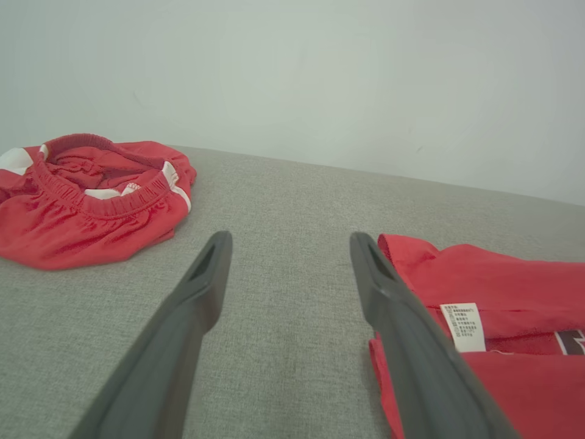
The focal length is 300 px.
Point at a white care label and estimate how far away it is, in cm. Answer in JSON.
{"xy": [462, 314], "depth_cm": 19.5}
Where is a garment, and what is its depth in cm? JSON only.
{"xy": [77, 200], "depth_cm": 25.2}
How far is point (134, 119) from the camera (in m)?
0.593
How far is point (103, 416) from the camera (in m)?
0.052
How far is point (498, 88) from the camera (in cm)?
52.7
